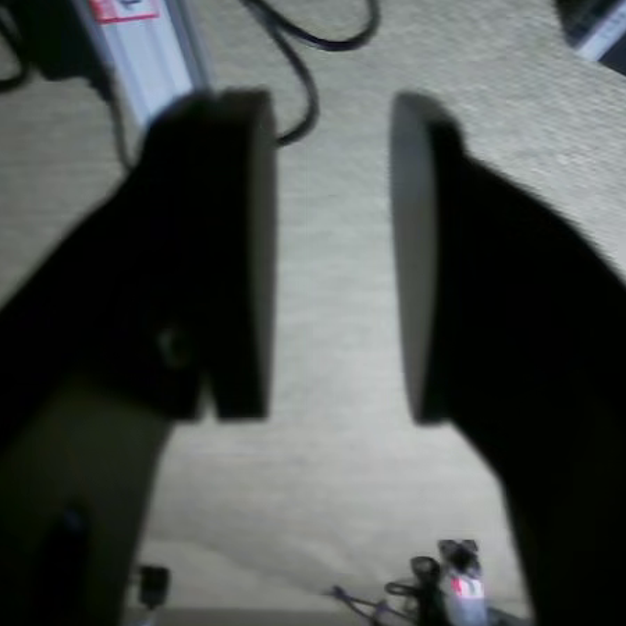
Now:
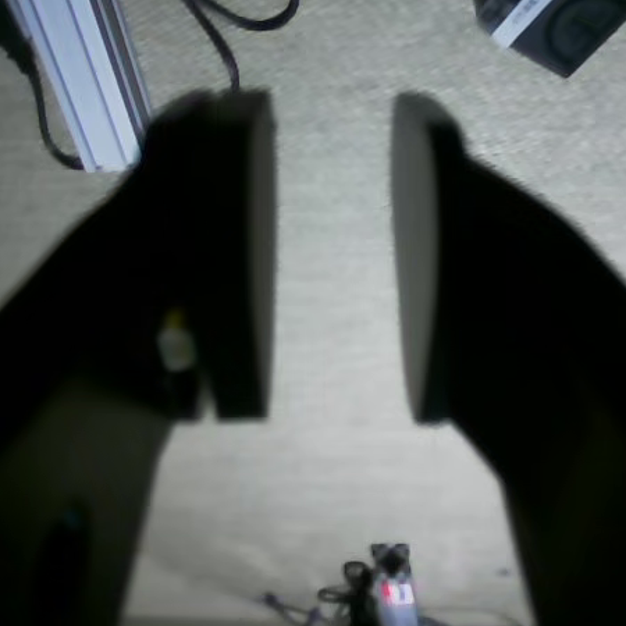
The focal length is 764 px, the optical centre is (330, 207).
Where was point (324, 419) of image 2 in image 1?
[397, 423]
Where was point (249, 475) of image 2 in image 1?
[319, 475]
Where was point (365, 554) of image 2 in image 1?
[433, 550]
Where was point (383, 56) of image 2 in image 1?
[463, 72]
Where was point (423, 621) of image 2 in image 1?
[492, 613]
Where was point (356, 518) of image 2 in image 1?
[426, 515]
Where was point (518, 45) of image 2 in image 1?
[605, 58]
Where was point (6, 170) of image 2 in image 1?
[84, 192]
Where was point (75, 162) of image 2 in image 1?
hidden
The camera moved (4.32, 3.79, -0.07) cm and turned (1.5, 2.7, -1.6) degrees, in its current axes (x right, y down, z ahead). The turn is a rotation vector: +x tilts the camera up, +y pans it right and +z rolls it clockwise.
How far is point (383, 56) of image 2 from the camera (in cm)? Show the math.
Same point in image 1: (463, 72)
Lens distortion: small
With the camera's turn undone = (463, 72) rotated by (-1.5, -2.7, 1.6) degrees = (429, 97)
Shift in x = 429 - 383 = 46 px
Pixels from centre = 429 - 330 = 99 px
Depth = (focal length × move right - pixels from centre × move ahead) / shift = (764 × 4.32 - 99 × (-0.07)) / 46 = (3300.48 - (-6.93)) / 46 = 3307.41 / 46 = 71.9 cm
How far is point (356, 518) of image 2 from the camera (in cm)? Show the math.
Same point in image 1: (426, 515)
Lens distortion: small
With the camera's turn undone = (426, 515) rotated by (-1.5, -2.7, 1.6) degrees = (382, 539)
Shift in x = 382 - 356 = 26 px
Pixels from centre = 382 - 330 = 52 px
Depth = (focal length × move right - pixels from centre × move ahead) / shift = (764 × 4.32 - 52 × (-0.07)) / 26 = (3300.48 - (-3.64)) / 26 = 3304.12 / 26 = 127.1 cm
